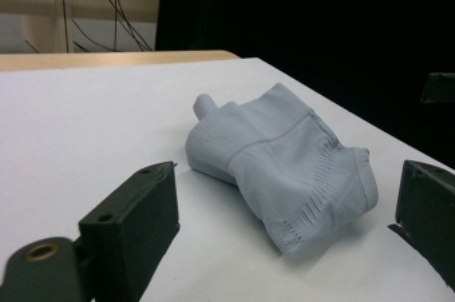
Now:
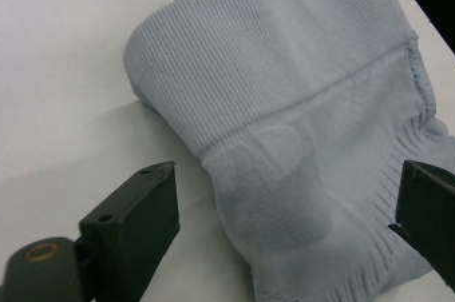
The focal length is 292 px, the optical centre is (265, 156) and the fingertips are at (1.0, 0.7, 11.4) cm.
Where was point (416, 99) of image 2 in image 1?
[324, 135]
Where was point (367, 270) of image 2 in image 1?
[314, 199]
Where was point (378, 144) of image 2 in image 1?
[311, 158]
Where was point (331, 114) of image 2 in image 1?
[282, 148]
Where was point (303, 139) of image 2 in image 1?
[269, 154]
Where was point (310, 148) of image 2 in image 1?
[274, 159]
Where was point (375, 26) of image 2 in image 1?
[292, 110]
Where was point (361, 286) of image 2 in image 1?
[315, 208]
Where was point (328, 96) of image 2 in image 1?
[279, 141]
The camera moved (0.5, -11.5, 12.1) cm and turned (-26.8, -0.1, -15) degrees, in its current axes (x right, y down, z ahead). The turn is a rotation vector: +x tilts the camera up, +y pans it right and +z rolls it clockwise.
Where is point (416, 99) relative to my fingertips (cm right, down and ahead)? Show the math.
Match in image 1: (324, 135)
Lens distortion: small
Without the rotation = (324, 135) rotated by (26.8, 0.1, 15) degrees = (357, 3)
Parallax in y = 3 - 99 = -96 px
Pixels from centre = 3 - 156 = -153 px
Depth = (focal length * move down - pixels from centre * move ahead) / parallax = (292 * (-11.5) - (-153) * 12.1) / (-96) = (-3358 - (-1851.3)) / (-96) = -1506.7 / (-96) = 15.7 cm
Right of the camera = (x - centre x) * depth / focal length = (416 - 265) * 15.7 / 292 = 8.1 cm
Down from the camera = (y - centre y) * depth / focal length = (99 - 156) * 15.7 / 292 = -3.1 cm
From the fingertips = (right, down, depth) - fingertips = (8.1, -3.1, 15.7) - (1.0, 0.7, 11.4) = (7.1, -3.8, 4.3) cm
Would closing now pinch that exact spot? no
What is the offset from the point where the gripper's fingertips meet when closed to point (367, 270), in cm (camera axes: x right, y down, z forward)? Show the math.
Match in image 1: (314, 199)
Lens distortion: small
Without the rotation = (314, 199) rotated by (26.8, 0.1, 15) degrees = (321, 73)
Parallax in y = 73 - 270 = -197 px
Pixels from centre = 73 - 156 = -83 px
Depth = (focal length * move down - pixels from centre * move ahead) / parallax = (292 * (-11.5) - (-83) * 12.1) / (-197) = (-3358 - (-1004.3)) / (-197) = -2353.7 / (-197) = 11.9 cm
Right of the camera = (x - centre x) * depth / focal length = (367 - 265) * 11.9 / 292 = 4.2 cm
Down from the camera = (y - centre y) * depth / focal length = (270 - 156) * 11.9 / 292 = 4.6 cm
From the fingertips = (right, down, depth) - fingertips = (4.2, 4.6, 11.9) - (1.0, 0.7, 11.4) = (3.2, 3.9, 0.5) cm
Would closing now pinch that exact spot? no
